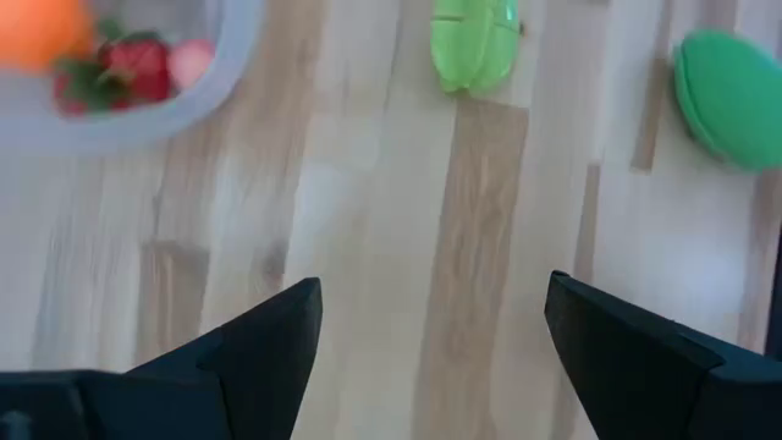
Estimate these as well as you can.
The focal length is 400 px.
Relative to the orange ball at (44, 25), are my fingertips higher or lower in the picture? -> Lower.
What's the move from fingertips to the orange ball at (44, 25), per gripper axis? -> Left 17.2 cm, up 8.0 cm, forward 10.4 cm.
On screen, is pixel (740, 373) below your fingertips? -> Yes.
